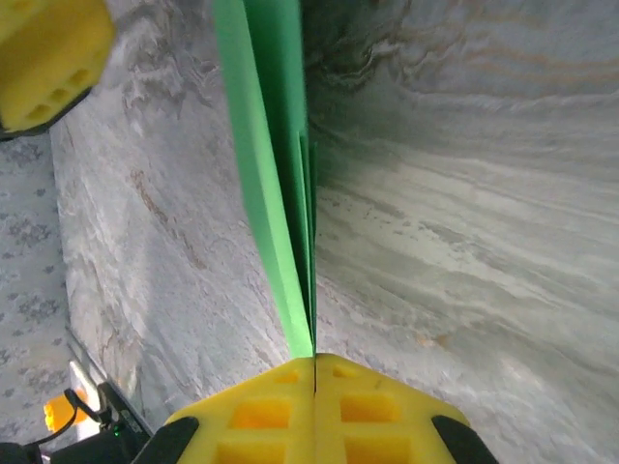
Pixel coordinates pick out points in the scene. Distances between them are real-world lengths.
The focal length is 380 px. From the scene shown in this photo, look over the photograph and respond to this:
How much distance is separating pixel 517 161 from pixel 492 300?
0.037 meters

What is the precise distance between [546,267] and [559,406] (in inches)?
1.36

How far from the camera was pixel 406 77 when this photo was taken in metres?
0.112

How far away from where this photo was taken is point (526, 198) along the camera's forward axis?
9.2 cm

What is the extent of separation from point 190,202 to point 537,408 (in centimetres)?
19.3

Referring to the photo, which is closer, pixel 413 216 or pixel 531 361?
pixel 531 361

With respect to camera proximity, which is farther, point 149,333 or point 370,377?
point 149,333

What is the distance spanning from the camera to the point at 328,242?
0.144 m

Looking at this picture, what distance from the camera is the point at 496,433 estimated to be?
0.342 ft

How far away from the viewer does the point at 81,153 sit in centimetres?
39.5

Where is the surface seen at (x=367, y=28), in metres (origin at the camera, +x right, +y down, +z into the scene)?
(0.018, -0.065, 0.120)

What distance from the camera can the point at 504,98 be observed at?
93mm

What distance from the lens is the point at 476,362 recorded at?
106 millimetres

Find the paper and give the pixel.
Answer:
(272, 174)

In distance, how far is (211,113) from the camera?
0.641 feet

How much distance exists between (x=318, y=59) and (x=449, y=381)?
11.7 cm

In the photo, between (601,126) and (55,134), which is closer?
(601,126)

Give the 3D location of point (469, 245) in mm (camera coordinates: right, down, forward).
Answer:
(44, 3, 104)
